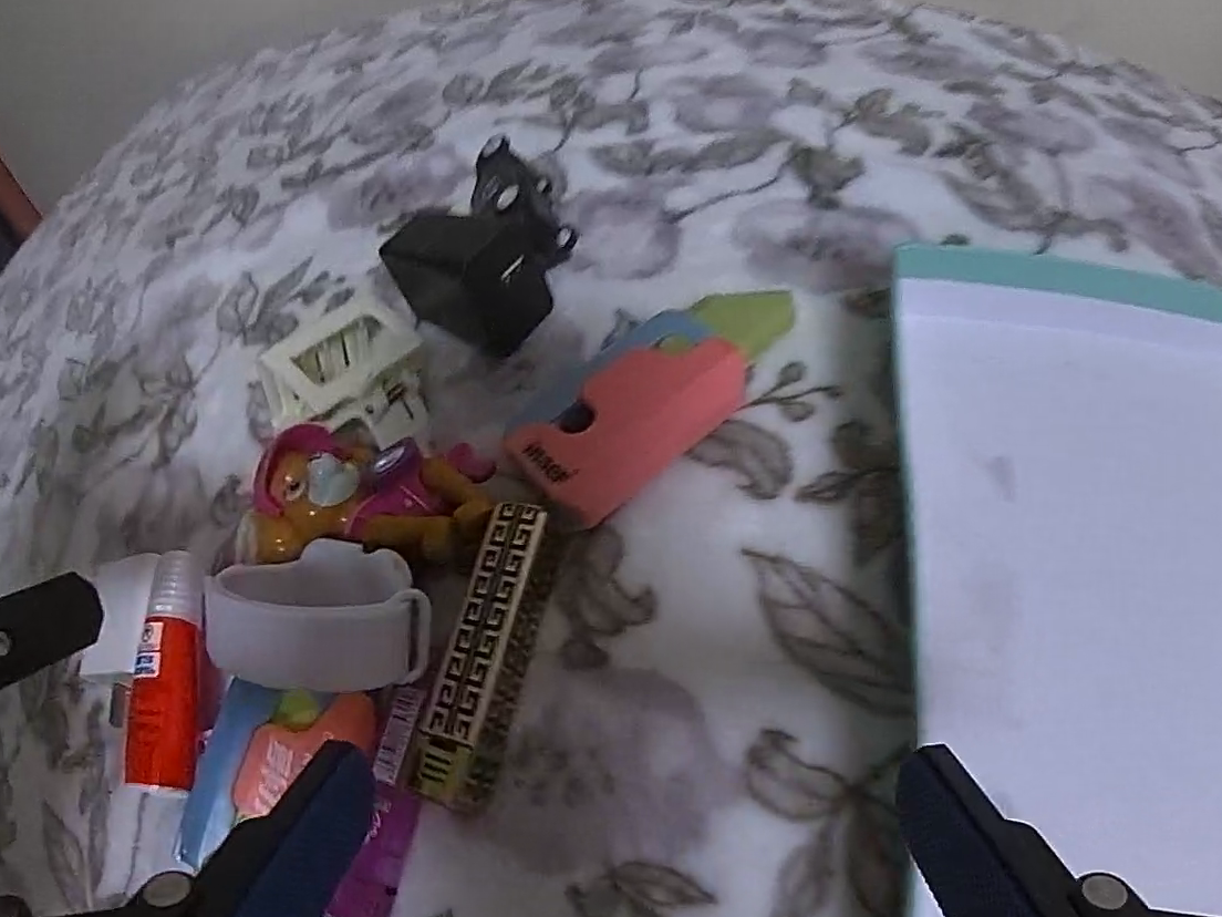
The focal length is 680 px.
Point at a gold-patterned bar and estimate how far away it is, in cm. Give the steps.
Pixel: (487, 660)
Edges: (440, 804), (536, 503)
Span in the image = √((536 − 440)² + (804 − 503)²) = 316 px
Actual span ≈ 7.8 cm
Distance from the camera = focal length × actual span ÷ span in the image = 680 × 7.8 ÷ 316 = 16.8 cm
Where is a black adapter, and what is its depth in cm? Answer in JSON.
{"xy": [470, 286], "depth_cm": 19.4}
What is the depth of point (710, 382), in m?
0.183
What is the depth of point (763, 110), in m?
0.260
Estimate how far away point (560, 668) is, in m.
0.176
